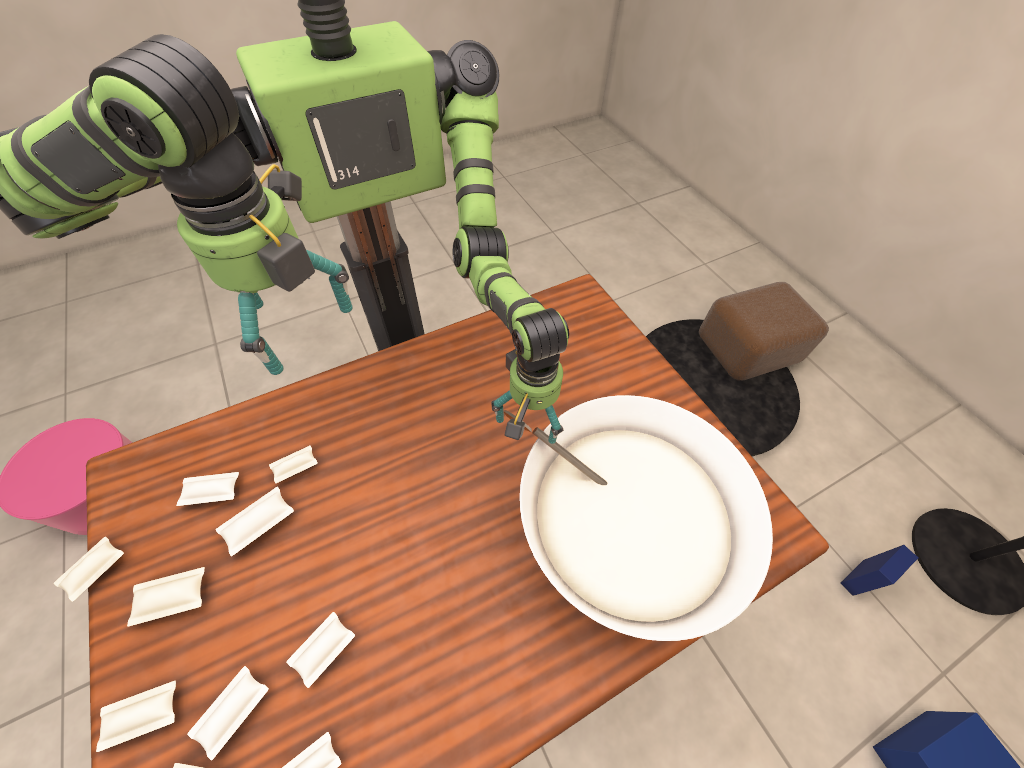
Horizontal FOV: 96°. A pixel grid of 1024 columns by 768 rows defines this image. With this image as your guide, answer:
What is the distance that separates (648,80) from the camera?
2868 mm

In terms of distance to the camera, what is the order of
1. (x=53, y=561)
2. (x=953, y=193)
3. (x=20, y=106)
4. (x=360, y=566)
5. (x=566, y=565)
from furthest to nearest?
1. (x=20, y=106)
2. (x=953, y=193)
3. (x=53, y=561)
4. (x=360, y=566)
5. (x=566, y=565)

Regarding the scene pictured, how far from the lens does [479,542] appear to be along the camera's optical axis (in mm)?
920

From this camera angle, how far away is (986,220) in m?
1.707

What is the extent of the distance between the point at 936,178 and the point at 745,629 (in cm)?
184.7

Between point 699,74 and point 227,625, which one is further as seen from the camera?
point 699,74

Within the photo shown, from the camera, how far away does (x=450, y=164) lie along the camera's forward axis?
2.980m

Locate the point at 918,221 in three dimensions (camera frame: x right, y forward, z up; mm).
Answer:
(1668, 1896, 667)

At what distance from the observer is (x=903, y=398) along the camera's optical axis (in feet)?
6.638

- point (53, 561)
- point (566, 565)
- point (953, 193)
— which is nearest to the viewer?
point (566, 565)

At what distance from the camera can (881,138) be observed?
1901 millimetres

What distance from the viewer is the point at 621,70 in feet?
9.961

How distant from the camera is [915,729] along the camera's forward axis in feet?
4.305

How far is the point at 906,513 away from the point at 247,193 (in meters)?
2.264

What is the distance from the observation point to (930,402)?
6.608ft

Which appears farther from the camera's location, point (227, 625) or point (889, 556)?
point (889, 556)

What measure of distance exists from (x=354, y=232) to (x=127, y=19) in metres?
1.885

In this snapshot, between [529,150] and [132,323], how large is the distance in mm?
2470

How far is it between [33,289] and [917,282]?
162.59 inches

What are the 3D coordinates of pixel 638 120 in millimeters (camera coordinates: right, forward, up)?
(841, 3071, 1751)

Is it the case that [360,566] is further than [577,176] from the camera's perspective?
No

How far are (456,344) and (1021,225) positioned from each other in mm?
2039

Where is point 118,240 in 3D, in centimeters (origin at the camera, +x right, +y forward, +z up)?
(-213.9, 251.2, 78.0)
